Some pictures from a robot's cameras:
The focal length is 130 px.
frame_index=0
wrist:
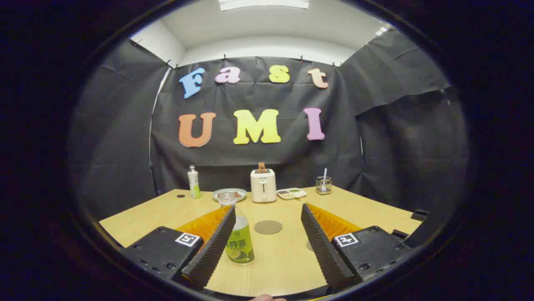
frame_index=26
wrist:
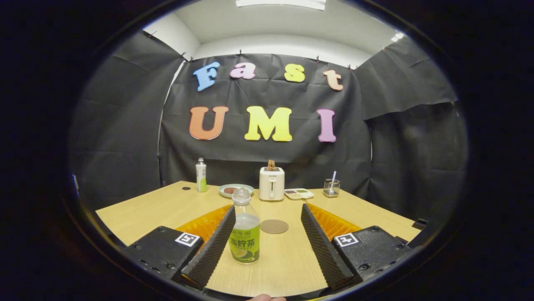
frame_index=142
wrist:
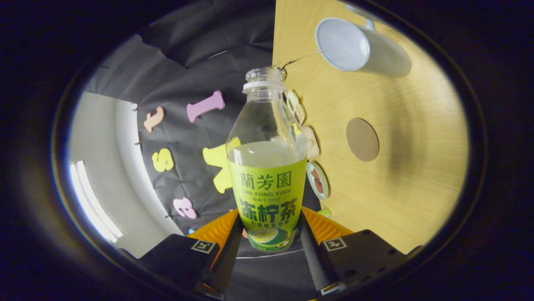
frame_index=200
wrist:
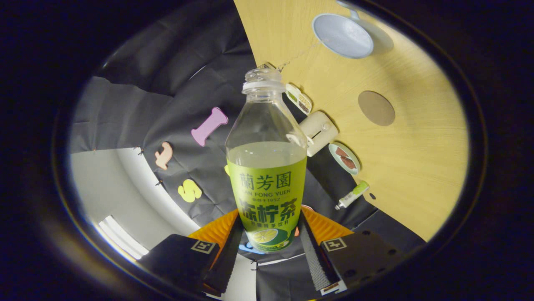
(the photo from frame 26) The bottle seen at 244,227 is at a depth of 171 mm.
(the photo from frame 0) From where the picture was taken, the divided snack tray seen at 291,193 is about 707 mm away.
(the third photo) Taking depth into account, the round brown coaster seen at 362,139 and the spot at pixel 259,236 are 307 mm apart.
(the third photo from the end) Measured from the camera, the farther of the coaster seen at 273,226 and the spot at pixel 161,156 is the spot at pixel 161,156.
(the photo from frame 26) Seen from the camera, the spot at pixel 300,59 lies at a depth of 1003 mm.
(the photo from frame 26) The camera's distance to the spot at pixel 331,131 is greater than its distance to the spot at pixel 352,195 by 342 mm.
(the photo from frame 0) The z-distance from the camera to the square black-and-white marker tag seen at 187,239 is 57 mm.
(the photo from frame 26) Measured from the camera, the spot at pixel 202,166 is 634 mm away.
